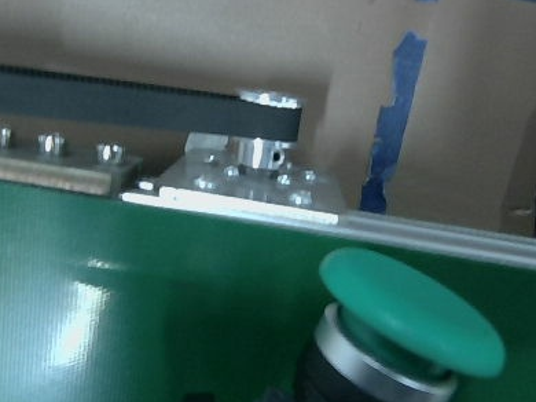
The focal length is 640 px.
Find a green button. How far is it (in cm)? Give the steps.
Location: (392, 298)
Opposite edges: (320, 265), (505, 357)
Size in the image = √((505 - 320)² + (357 - 265)²) = 207 px
Real size ≈ 4.1 cm
Distance from the camera = focal length · real size / size in the image = 640 · 4.1 / 207 = 12.7 cm
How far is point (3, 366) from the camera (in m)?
0.16
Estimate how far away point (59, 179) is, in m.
0.15
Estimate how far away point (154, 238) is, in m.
0.15
